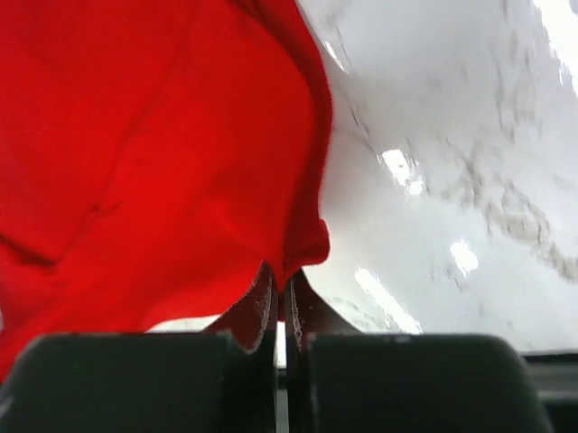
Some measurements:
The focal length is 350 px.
Operator: camera to the surface at (206, 72) longer than camera to the red cloth at (153, 153)? True or false?
Robot: False
Operator: What's the camera depth reading for the surface at (223, 102) in centimeters?
Robot: 16.4 centimetres
Operator: The surface at (210, 59) — depth in centimeters?
Robot: 15.3 centimetres
